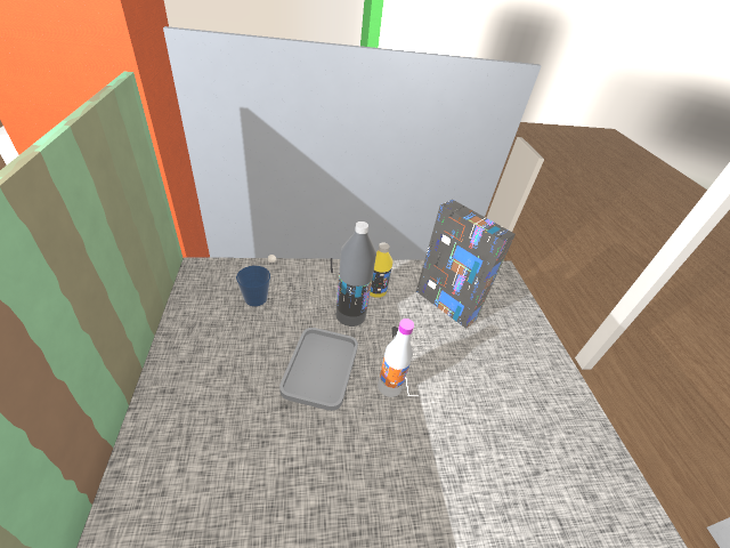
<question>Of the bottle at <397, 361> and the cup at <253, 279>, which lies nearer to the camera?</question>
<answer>The bottle</answer>
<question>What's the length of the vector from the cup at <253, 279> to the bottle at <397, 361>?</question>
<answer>Roughly 50.8 cm</answer>
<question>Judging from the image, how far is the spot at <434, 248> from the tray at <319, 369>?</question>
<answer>Roughly 45.0 cm</answer>
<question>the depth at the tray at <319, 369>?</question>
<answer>Roughly 94.5 cm</answer>
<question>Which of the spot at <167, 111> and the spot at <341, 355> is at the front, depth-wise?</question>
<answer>The spot at <341, 355></answer>
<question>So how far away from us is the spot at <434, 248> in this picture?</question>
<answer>Roughly 106.7 cm</answer>
